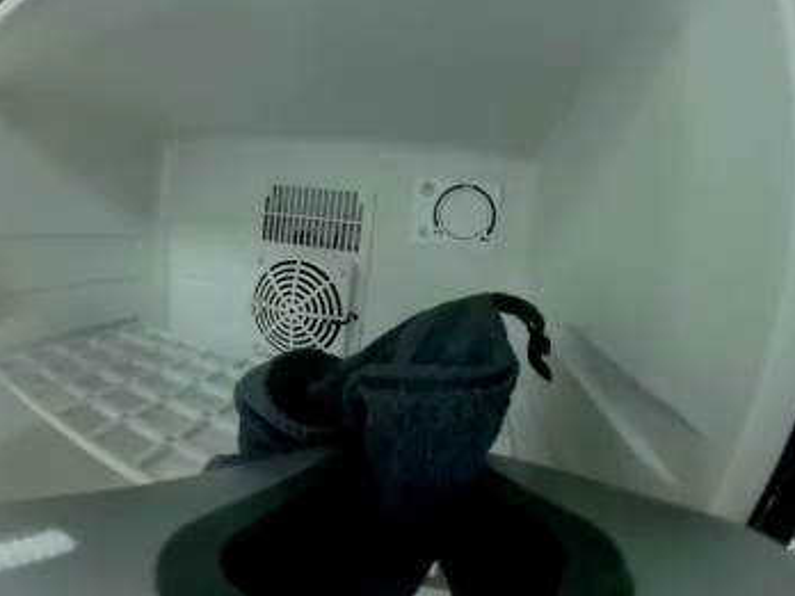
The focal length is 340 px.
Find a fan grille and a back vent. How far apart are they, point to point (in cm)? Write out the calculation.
Fan grille: pixel (298, 307), depth ≈ 26.7 cm
Back vent: pixel (309, 218), depth ≈ 27.2 cm
Offset across the image ≈ 7.2 cm
Depth offset = 27.2 - 26.7 = 0.5 cm
Total distance = √(offset across the image² + depth offset²) = √(7.2² + 0.5²) = 7.2 cm
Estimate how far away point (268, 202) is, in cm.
27.8
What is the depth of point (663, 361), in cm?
7.0
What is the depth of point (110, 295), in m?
0.262
